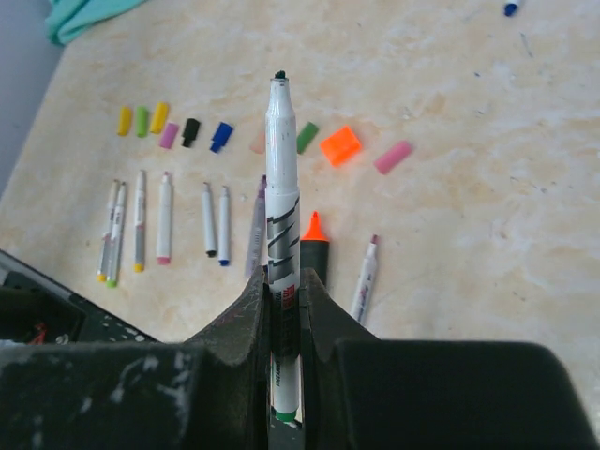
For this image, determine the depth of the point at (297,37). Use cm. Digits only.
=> 39.5
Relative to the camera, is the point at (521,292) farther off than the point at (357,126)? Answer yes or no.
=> no
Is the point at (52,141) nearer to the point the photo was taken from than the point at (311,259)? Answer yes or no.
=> no
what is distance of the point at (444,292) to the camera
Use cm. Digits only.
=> 26.3
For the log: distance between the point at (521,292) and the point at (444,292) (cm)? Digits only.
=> 4.8
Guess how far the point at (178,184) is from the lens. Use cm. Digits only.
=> 42.2
